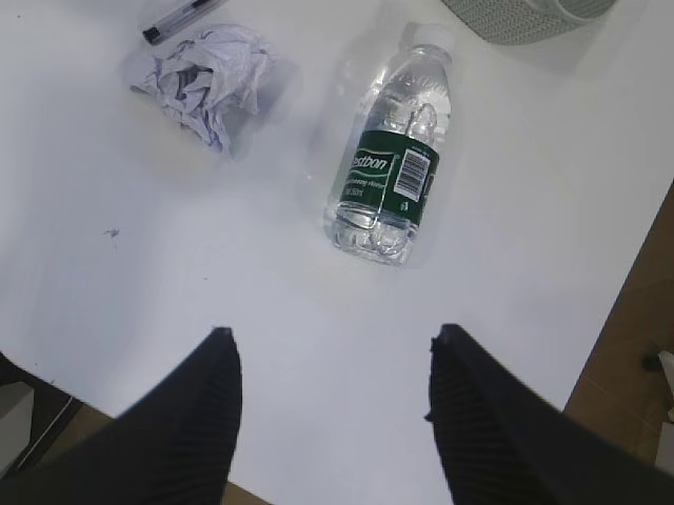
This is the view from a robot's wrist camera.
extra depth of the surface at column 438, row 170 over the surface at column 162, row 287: 78 millimetres
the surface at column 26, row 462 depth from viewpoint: 862 millimetres
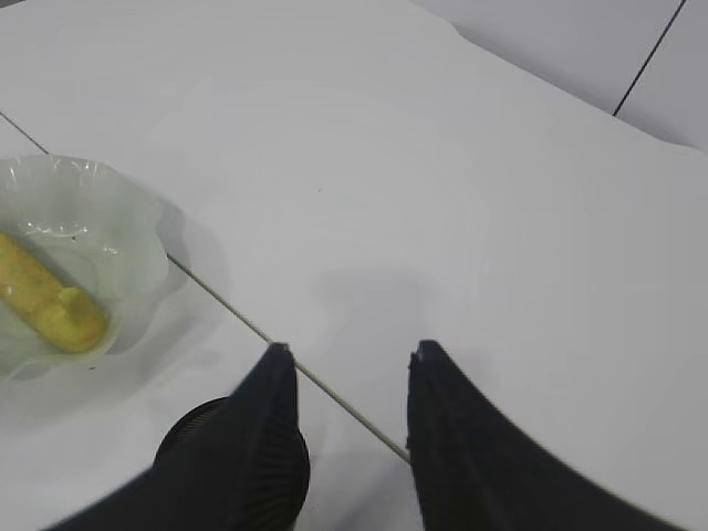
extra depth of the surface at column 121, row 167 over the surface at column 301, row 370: 117 millimetres
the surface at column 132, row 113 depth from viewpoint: 603 millimetres
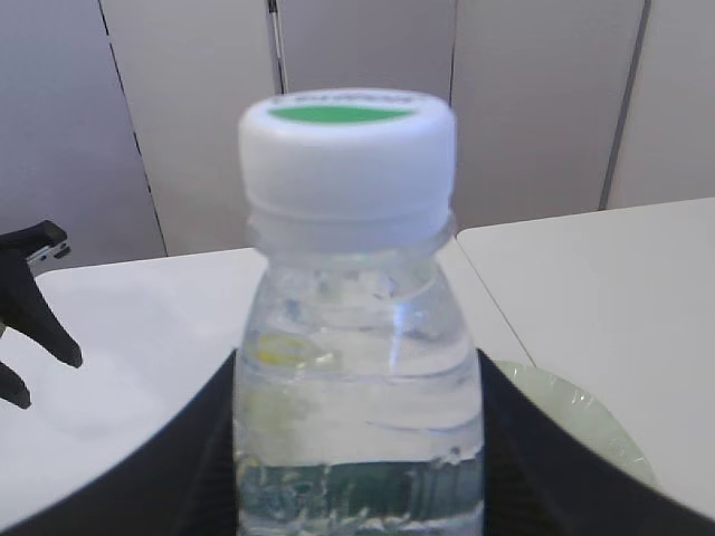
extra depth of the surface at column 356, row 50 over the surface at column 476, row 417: 1064 millimetres
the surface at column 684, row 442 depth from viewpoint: 523 millimetres
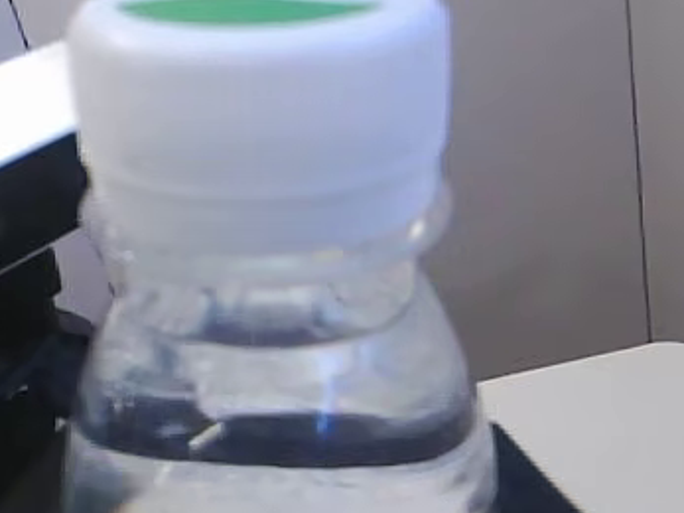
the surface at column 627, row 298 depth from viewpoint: 1227 millimetres
